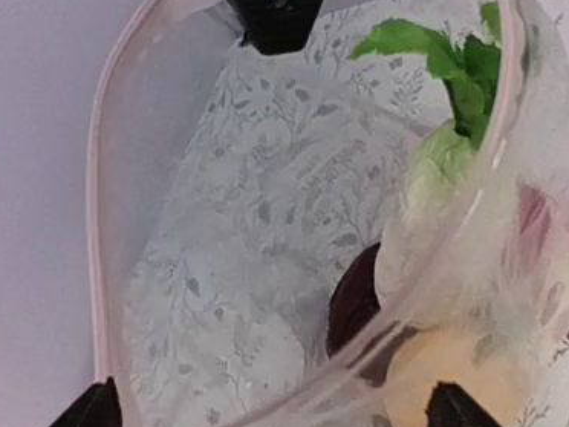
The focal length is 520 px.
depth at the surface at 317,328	45 cm.
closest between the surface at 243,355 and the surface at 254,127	The surface at 243,355.
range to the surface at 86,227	64 cm.
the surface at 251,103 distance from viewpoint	66 cm.
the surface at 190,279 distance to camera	59 cm.
